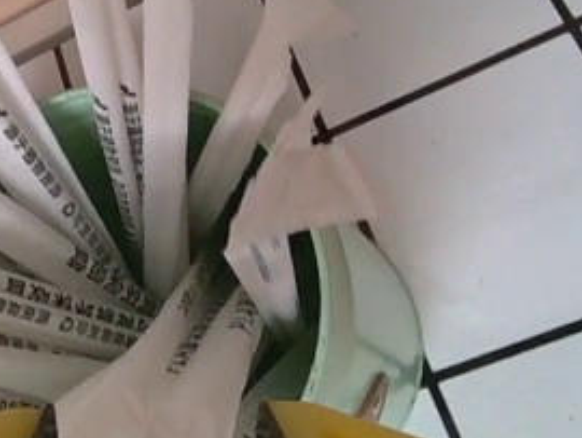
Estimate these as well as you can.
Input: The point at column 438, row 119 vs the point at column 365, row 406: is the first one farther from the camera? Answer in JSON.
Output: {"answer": true}
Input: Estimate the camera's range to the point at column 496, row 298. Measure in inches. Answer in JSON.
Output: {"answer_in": 12.7}
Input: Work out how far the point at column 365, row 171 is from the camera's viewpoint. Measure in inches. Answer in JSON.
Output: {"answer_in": 13.5}
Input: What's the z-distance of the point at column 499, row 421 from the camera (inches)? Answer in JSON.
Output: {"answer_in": 12.4}
